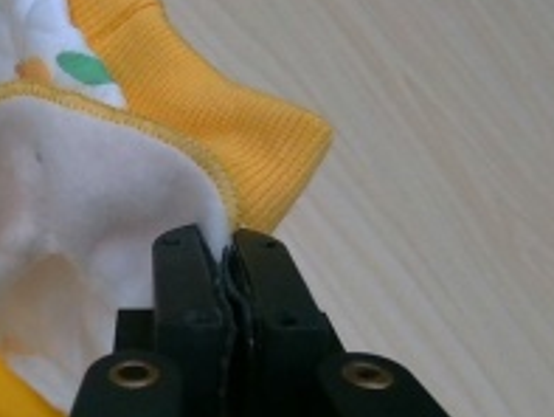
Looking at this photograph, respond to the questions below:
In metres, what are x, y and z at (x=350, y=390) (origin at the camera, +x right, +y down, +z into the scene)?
(0.008, 0.020, 0.068)

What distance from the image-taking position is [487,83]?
341mm

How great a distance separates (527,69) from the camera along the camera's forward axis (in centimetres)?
35.8

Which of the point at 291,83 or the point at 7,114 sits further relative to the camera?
the point at 291,83

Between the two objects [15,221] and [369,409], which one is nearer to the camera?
[369,409]

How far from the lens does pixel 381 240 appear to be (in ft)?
0.886

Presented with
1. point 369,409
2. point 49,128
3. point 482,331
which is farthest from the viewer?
point 482,331

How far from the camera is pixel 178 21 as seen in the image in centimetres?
27.8

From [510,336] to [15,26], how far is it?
235 millimetres

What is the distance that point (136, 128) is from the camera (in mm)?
91

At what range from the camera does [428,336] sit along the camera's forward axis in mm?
259

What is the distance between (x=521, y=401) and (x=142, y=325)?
0.224m

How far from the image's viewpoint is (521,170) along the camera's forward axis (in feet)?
1.058

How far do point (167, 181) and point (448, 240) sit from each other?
8.42 inches

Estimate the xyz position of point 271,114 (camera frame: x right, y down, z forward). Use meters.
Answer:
(-0.001, -0.015, 0.097)

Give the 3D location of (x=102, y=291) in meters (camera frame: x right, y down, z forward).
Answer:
(-0.030, 0.014, 0.103)

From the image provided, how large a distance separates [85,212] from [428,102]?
0.821 ft

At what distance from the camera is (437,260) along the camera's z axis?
0.277 m

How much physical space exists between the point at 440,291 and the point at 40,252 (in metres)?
0.200

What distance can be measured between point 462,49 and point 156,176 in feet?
0.943

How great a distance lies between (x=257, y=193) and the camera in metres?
0.097

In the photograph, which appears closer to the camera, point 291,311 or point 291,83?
point 291,311

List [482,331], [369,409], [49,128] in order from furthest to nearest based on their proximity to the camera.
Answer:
[482,331]
[49,128]
[369,409]
